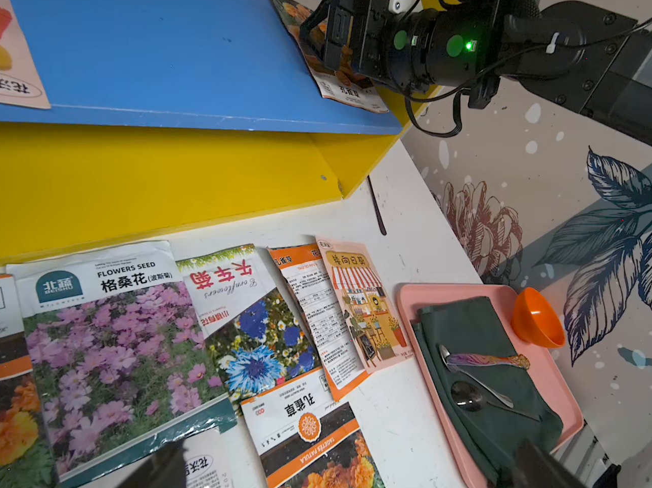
Moving your eyes upward from the bottom of the picture, which do you hit first: the marigold packet at column 322, row 463 or the purple-flower packet at column 107, row 341?
The marigold packet

Suppose the left side of the image were blacked out. Would the purple-flower packet at column 107, row 341 be hidden?
Yes

To drag the purple-flower packet at column 107, row 341 away from the marigold packet at column 322, row 463, should I pull it rightward in the picture?
No

